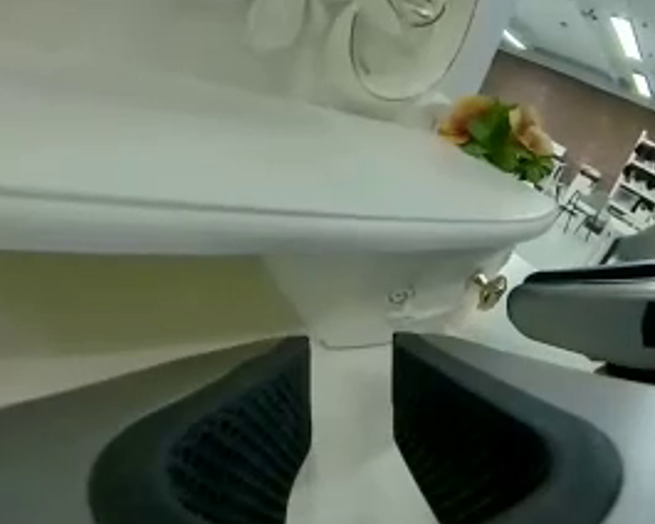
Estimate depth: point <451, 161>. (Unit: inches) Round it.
9 in
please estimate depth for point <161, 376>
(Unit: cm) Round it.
9 cm
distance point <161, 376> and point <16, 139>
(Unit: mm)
67 mm
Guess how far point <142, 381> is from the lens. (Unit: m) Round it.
0.09 m
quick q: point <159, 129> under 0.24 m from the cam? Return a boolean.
True
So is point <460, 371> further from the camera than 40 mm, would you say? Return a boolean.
True
